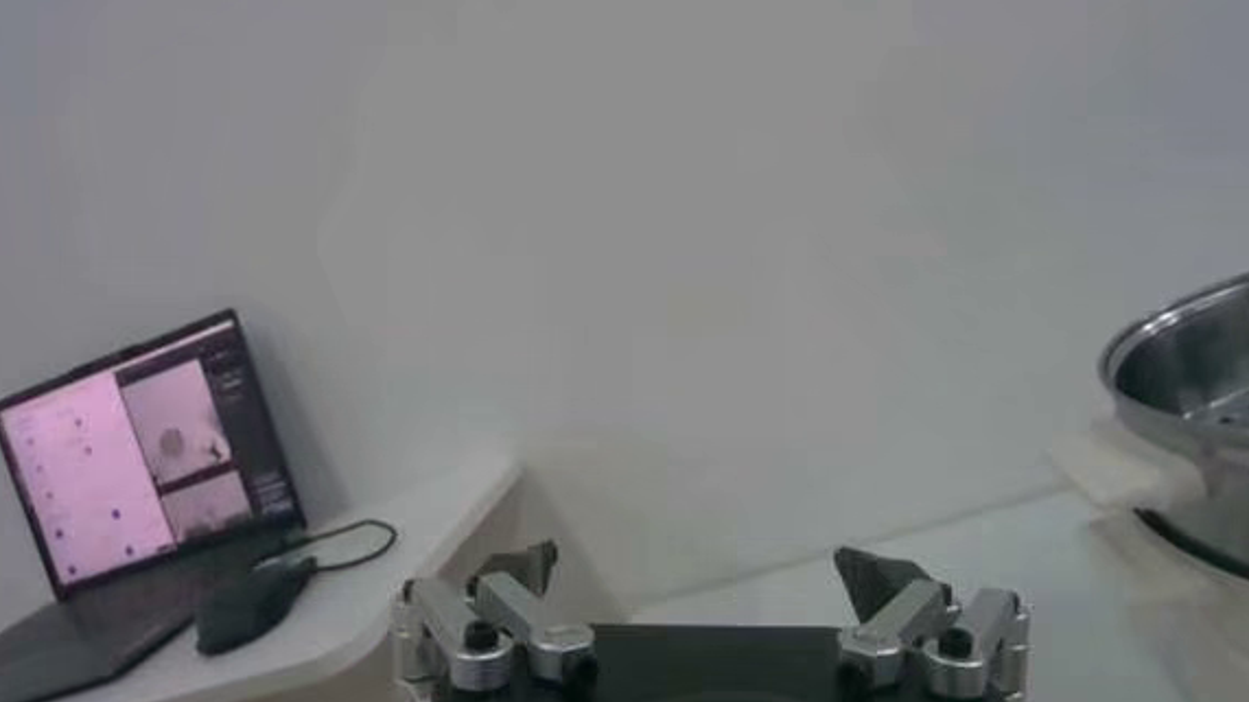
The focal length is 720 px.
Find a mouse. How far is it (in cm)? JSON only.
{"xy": [246, 609], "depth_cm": 53.6}
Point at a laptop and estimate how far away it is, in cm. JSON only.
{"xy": [138, 440], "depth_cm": 80.7}
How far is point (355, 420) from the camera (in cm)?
80.1
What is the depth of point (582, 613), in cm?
81.0
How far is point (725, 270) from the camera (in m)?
0.713
